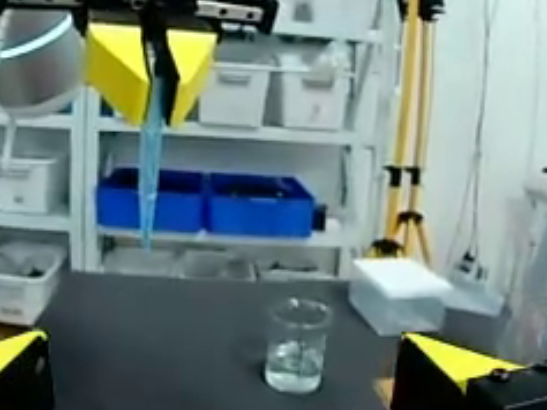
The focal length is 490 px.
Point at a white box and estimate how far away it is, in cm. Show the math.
Position in the image: (234, 97)
Opposite edges: (228, 125), (238, 64)
Apparent size = √((238 − 228)² + (125 − 64)²) = 62 px
Actual size ≈ 23.2 cm
Distance = focal length × actual size ÷ apparent size = 490 × 23.2 ÷ 62 = 183.4 cm
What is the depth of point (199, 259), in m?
2.217
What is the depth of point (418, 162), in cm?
208.6
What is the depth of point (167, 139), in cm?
241.1
